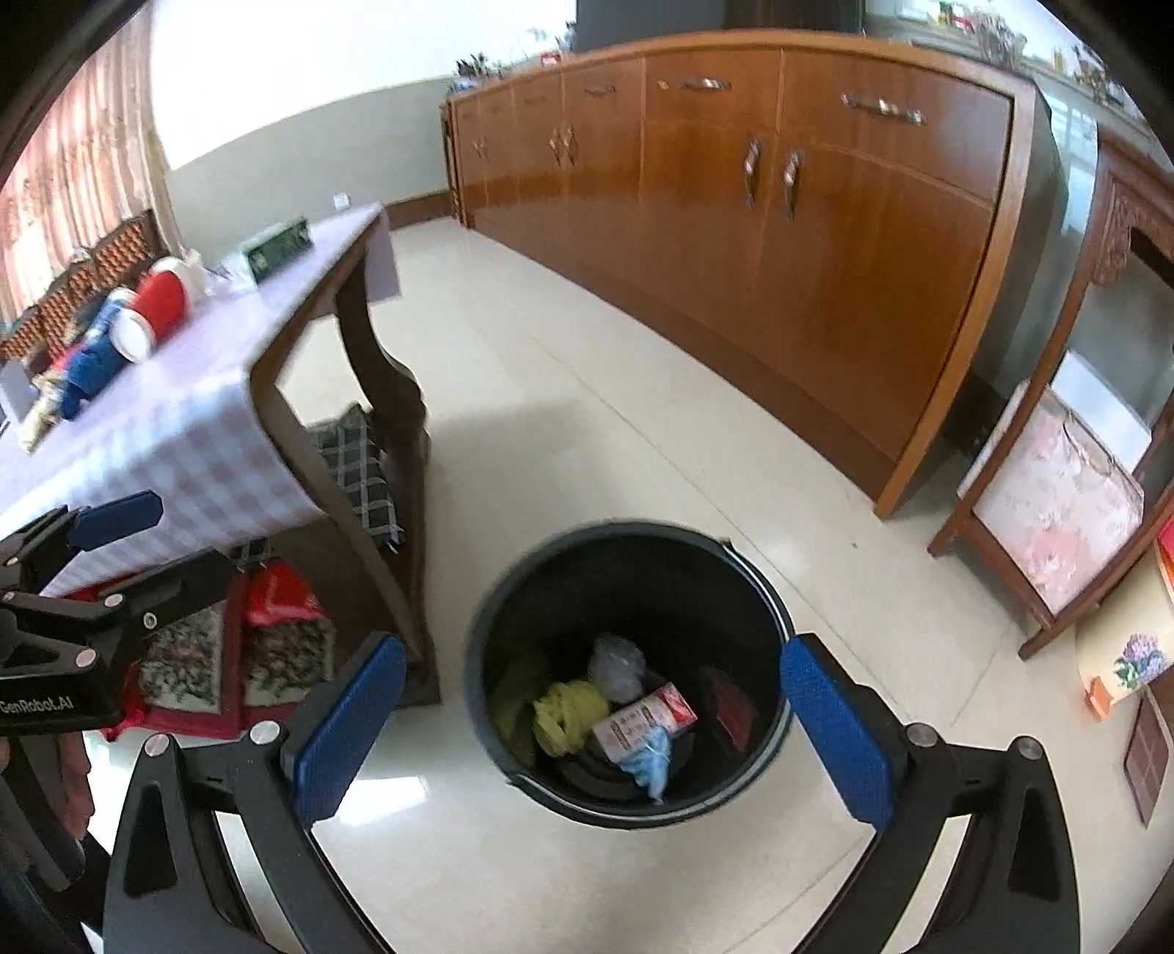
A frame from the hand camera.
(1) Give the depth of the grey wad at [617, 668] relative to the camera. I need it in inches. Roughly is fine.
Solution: around 18 in
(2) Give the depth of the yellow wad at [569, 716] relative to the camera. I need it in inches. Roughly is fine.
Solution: around 17 in
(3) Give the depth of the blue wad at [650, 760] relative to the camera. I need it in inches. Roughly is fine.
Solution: around 16 in
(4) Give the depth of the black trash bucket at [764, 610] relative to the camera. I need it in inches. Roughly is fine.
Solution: around 13 in
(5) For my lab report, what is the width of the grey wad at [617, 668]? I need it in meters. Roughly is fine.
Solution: around 0.06 m
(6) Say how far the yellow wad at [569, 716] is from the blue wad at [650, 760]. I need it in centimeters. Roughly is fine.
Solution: around 10 cm
